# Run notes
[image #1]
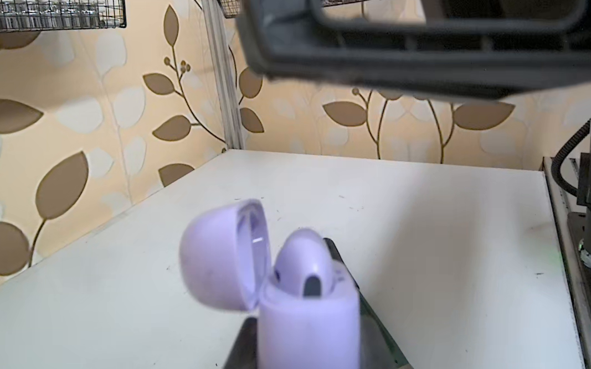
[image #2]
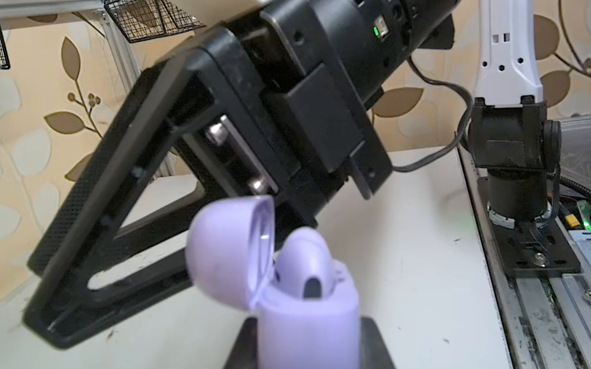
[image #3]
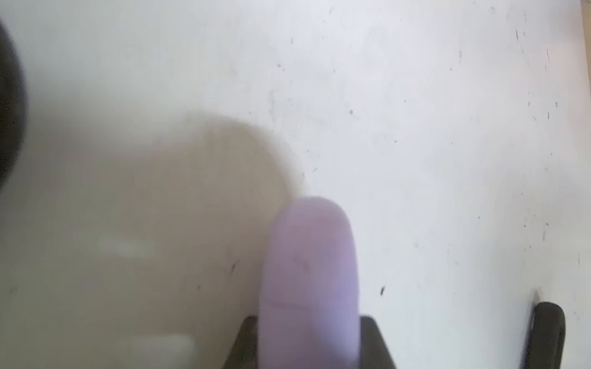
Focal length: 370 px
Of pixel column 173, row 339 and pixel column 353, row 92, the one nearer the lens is pixel column 173, row 339.
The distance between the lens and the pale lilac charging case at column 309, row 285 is 7 cm.
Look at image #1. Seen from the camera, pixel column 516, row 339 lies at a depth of 36 cm.
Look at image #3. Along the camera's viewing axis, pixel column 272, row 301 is 7 cm out.
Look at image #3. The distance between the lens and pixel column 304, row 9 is 12 cm.
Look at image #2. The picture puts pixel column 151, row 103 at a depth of 10 cm.
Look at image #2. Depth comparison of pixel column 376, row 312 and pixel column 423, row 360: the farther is pixel column 376, row 312.
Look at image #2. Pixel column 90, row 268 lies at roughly 11 cm from the camera.
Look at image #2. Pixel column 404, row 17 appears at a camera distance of 14 cm.
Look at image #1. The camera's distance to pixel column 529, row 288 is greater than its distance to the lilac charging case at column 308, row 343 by 34 cm.
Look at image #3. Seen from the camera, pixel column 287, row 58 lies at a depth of 12 cm.
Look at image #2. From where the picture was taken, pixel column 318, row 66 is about 10 cm away.
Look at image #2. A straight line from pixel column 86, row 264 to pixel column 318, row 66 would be 8 cm long.
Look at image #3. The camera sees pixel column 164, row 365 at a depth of 9 cm.
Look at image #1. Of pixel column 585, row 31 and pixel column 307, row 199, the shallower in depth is pixel column 585, row 31.
